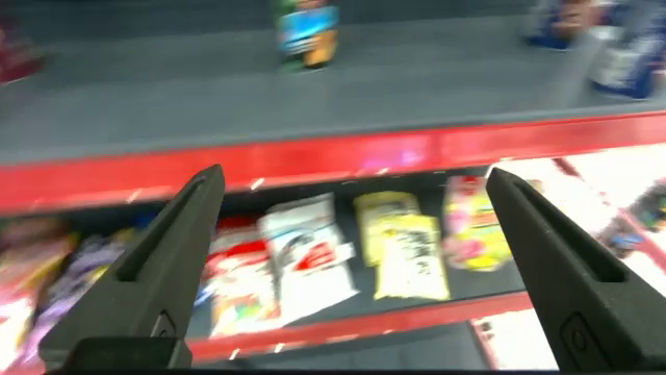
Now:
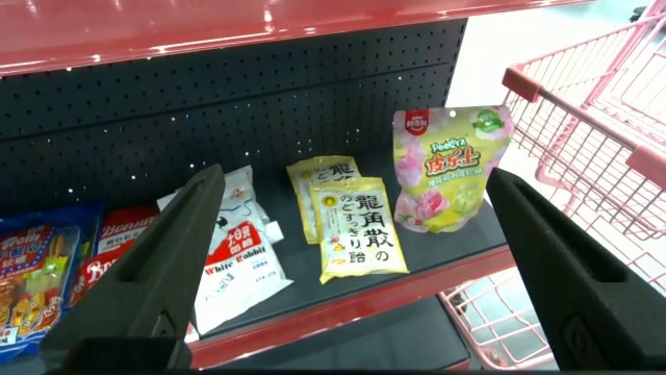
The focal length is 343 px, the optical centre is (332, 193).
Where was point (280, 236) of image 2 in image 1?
[352, 255]
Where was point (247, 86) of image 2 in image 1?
hidden
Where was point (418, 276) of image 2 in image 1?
[454, 304]
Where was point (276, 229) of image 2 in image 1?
[349, 249]
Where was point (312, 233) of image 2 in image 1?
[373, 257]
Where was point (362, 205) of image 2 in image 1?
[415, 240]
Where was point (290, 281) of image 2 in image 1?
[358, 291]
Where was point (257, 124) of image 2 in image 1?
hidden
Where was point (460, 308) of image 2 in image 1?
[486, 335]
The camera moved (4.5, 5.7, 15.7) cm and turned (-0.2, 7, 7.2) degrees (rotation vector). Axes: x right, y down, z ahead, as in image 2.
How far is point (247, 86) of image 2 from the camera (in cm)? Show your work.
Same point in image 1: hidden, so can't triangulate
Depth ~ 53.3 cm
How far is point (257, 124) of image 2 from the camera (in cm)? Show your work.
Same point in image 1: hidden, so can't triangulate
Depth ~ 57.9 cm
